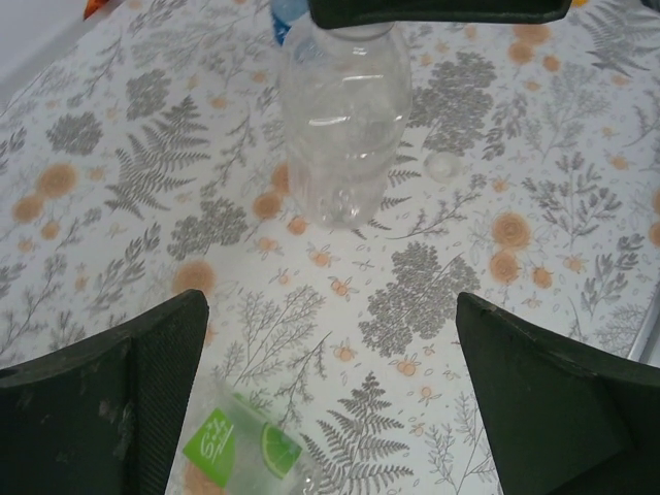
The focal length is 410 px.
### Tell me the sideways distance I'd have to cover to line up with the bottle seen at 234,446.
Left by 2.7in.

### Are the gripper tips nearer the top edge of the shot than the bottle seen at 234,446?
Yes.

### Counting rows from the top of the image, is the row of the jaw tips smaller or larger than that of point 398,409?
Smaller.

